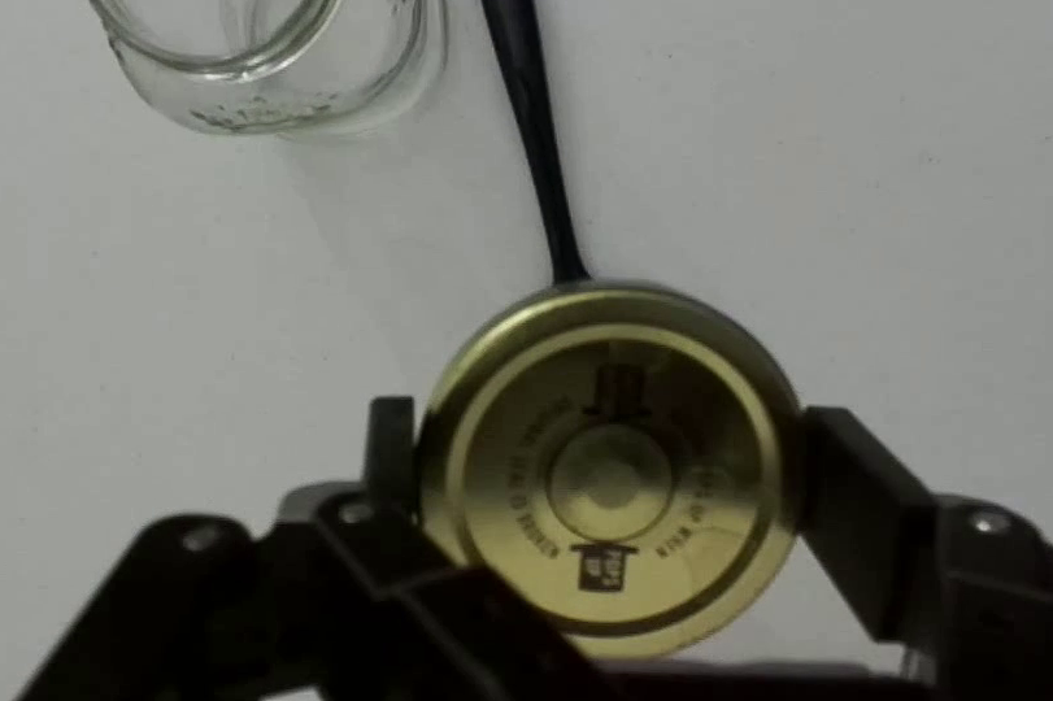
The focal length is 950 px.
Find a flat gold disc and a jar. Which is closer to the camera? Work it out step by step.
Flat gold disc: at (608, 395), depth ≈ 15.4 cm
Jar: at (366, 42), depth ≈ 23.4 cm
Compare the depths: 15.4 < 23.4
Closer: flat gold disc
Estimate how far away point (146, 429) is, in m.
0.412
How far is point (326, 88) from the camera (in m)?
0.243
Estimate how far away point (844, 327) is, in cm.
37.4
